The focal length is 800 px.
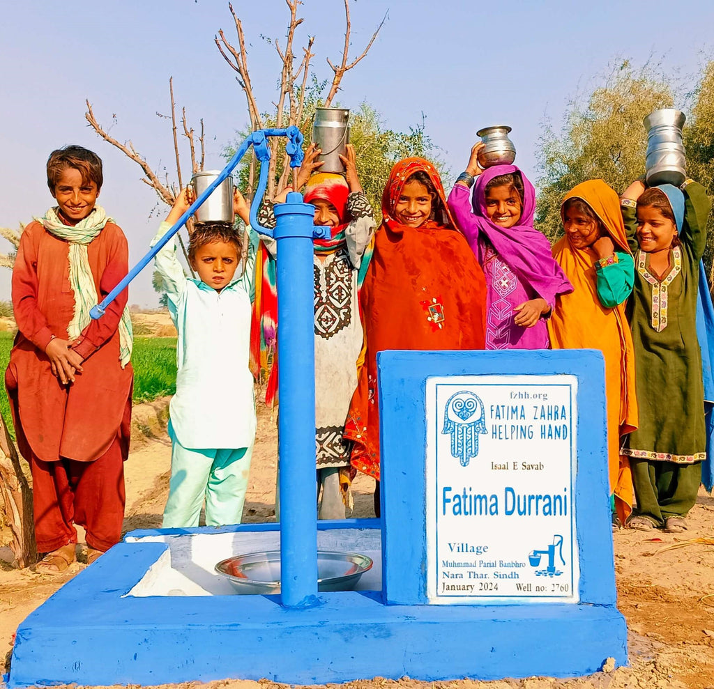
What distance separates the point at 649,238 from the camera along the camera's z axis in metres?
4.57

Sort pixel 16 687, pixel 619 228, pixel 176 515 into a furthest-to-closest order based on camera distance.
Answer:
pixel 619 228 > pixel 176 515 > pixel 16 687

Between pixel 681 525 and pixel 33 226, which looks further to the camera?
pixel 681 525

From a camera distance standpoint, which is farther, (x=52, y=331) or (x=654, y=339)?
(x=654, y=339)

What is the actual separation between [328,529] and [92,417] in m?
1.34

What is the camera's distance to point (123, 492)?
4000 millimetres

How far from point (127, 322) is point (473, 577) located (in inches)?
93.6

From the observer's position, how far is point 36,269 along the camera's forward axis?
3.85 metres

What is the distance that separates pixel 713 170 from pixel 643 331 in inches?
704

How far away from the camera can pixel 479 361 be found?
2410 mm

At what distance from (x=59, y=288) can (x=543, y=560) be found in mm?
2623

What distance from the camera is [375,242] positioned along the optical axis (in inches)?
158

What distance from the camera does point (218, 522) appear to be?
12.5 ft

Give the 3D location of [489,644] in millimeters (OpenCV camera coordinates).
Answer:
(368, 837, 2225)

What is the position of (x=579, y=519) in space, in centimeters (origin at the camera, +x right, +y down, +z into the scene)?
(66, 52, 236)

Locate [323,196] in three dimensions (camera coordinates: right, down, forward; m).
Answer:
(-0.16, -0.73, 3.93)

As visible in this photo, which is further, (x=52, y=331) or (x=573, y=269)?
(x=573, y=269)

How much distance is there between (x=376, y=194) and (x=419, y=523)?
18.0 meters

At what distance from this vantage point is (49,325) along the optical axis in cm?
383

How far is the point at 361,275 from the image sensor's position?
4.05 meters

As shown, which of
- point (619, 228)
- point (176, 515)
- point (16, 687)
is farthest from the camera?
point (619, 228)

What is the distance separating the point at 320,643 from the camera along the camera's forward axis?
2201 mm

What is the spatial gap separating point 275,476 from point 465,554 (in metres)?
4.35
